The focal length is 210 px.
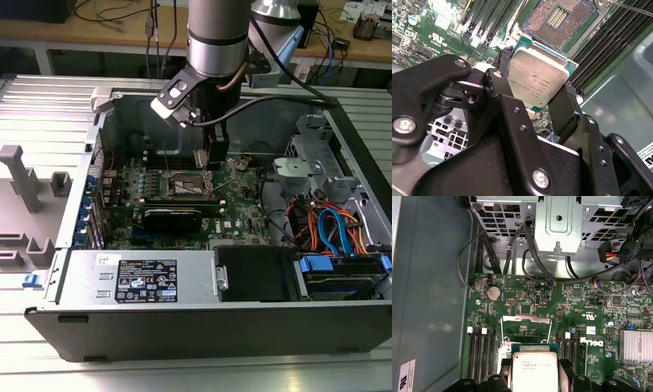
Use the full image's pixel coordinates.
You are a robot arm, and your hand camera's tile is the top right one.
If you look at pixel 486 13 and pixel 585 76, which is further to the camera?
pixel 585 76

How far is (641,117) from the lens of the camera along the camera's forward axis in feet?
0.599

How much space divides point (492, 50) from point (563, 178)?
6.87 inches

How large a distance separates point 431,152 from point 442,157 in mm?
12

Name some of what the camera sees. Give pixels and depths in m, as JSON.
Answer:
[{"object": "cpu", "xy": [538, 75], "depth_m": 0.149}, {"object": "thin locking lever", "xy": [639, 10], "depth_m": 0.155}]

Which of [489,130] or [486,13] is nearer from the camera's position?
[489,130]

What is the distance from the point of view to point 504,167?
2.75 inches

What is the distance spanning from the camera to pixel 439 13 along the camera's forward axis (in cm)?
20.1

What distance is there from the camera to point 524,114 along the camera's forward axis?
0.089 metres

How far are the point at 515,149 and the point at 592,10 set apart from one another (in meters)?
0.178

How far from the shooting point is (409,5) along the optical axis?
7.72 inches

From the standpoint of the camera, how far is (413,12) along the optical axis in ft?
0.643

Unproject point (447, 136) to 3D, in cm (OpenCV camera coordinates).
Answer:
(-10.4, 5.3, 28.8)

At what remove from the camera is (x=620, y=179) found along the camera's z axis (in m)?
0.106

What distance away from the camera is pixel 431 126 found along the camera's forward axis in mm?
285

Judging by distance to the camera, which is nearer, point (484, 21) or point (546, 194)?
point (546, 194)

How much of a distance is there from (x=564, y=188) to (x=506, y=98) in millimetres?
42

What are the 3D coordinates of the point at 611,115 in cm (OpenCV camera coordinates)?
(9.1, 1.8, 21.4)
